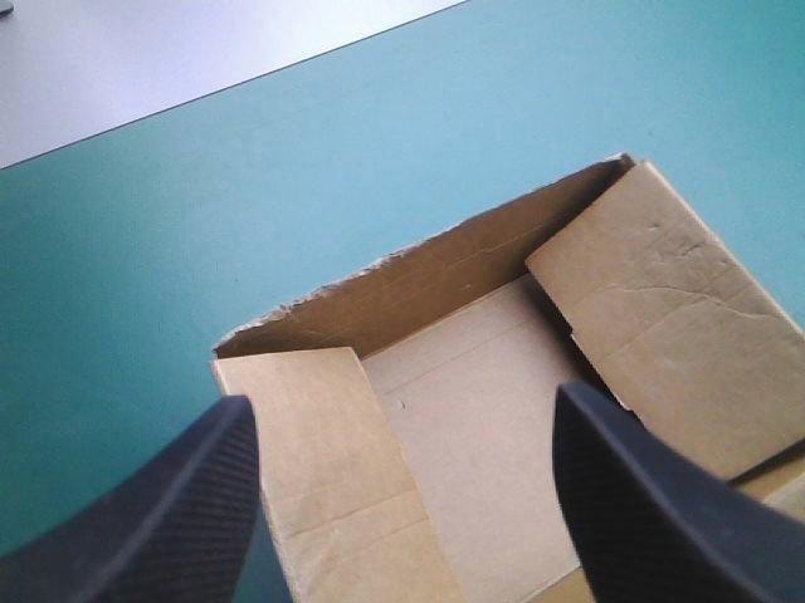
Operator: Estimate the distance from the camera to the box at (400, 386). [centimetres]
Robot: I'd say 42.2 centimeters.
